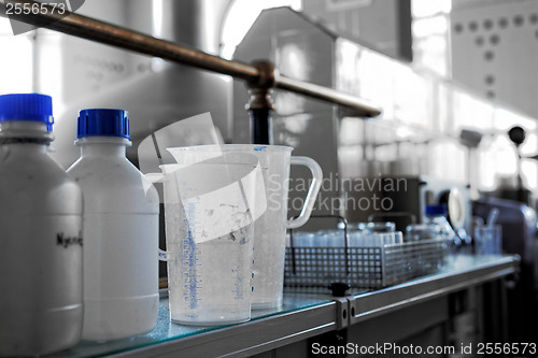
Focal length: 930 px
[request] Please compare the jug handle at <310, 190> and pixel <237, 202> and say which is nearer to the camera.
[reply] pixel <237, 202>
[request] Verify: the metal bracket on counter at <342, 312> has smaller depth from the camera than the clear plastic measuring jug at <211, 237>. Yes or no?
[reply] No.
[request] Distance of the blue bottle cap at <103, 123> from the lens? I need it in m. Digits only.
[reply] 0.895
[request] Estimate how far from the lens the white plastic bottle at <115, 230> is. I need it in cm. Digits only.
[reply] 88.9
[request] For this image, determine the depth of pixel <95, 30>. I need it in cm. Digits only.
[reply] 108.7
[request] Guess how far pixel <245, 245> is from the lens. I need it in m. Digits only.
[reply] 0.990
